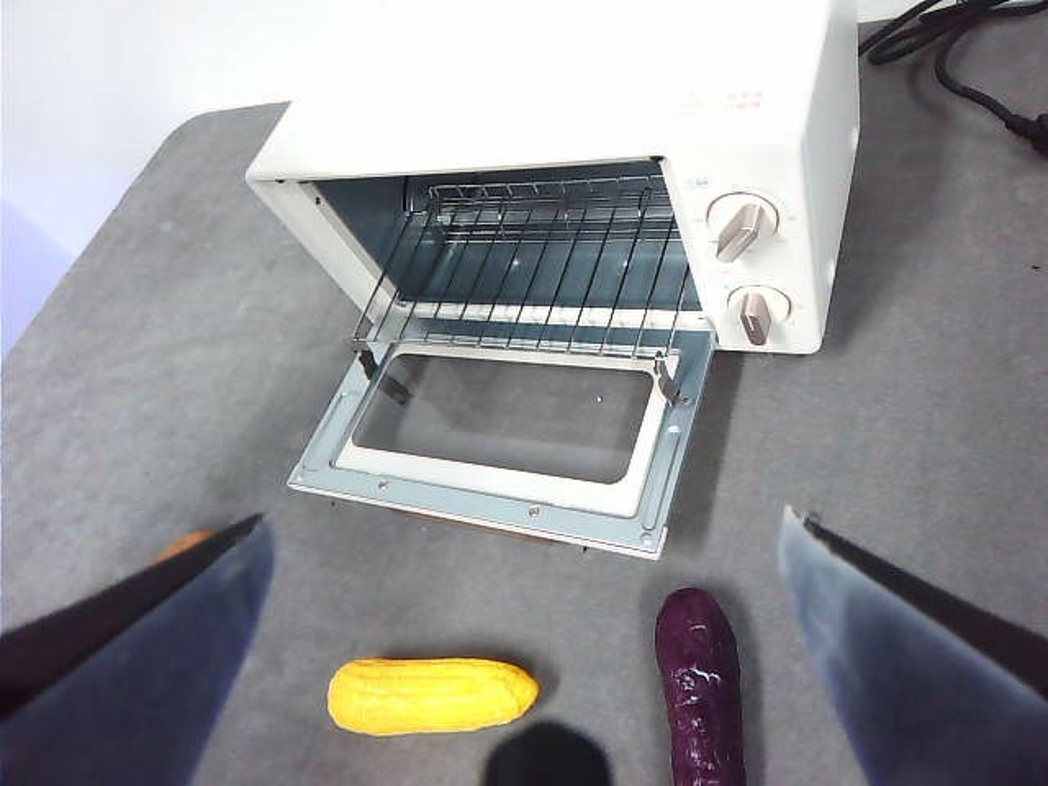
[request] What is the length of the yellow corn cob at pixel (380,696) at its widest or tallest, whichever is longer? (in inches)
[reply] 5.1
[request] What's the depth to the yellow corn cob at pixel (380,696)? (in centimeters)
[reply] 43.9
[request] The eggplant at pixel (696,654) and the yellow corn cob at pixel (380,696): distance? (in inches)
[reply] 7.4
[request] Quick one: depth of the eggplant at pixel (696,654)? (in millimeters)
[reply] 391
